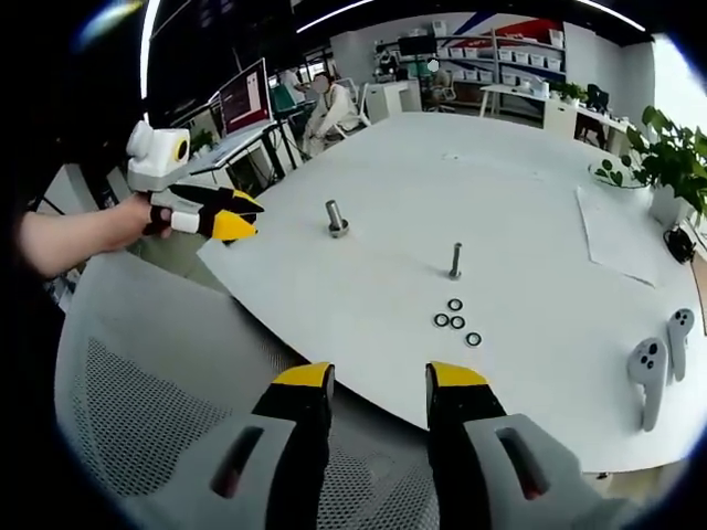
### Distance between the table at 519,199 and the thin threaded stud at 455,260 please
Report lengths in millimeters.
about 263 millimeters

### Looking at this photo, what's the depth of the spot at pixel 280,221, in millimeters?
about 502 millimeters

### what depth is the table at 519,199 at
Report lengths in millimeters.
about 395 millimeters

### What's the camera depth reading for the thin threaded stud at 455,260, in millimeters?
about 280 millimeters

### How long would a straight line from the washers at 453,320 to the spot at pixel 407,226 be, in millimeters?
about 192 millimeters

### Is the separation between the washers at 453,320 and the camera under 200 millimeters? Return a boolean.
false

